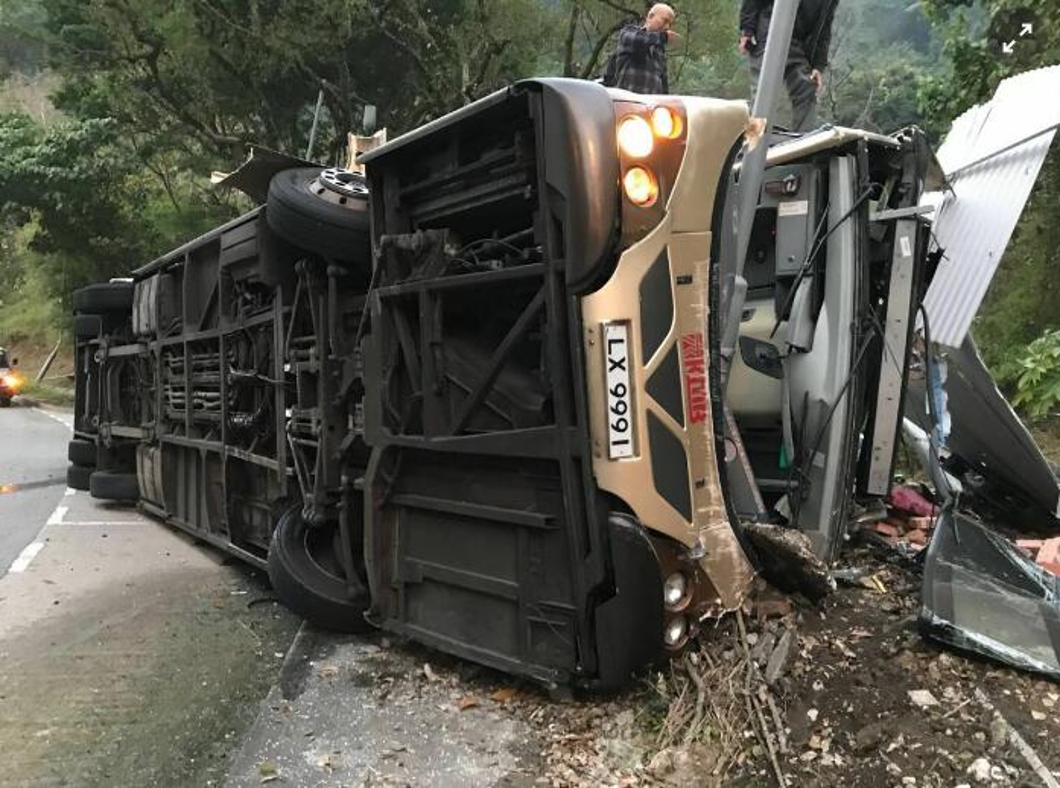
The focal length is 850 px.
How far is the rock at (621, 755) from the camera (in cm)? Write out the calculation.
Endpoints: (607, 754), (641, 754)
Actual span ≈ 10.8 cm
Span in pixels = 641 - 607 = 34 px
Distance from the camera = focal length * actual span / span in pixels = 850 * 10.8 / 34 = 270.0 cm
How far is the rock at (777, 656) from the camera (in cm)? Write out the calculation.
Endpoints: (791, 629), (768, 684)
Actual span ≈ 20.8 cm
Span in pixels = sqrt((791 - 768)^2 + (684 - 629)^2) = 60 px
Distance from the camera = focal length * actual span / span in pixels = 850 * 20.8 / 60 = 294.7 cm
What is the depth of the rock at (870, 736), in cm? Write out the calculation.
Endpoints: (854, 738), (883, 738)
Actual span ≈ 8.9 cm
Span in pixels = 883 - 854 = 29 px
Distance from the camera = focal length * actual span / span in pixels = 850 * 8.9 / 29 = 260.9 cm
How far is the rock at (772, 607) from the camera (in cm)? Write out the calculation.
Endpoints: (753, 608), (791, 606)
Actual span ≈ 14.6 cm
Span in pixels = sqrt((791 - 753)^2 + (608 - 606)^2) = 38 px
Distance from the camera = focal length * actual span / span in pixels = 850 * 14.6 / 38 = 326.6 cm
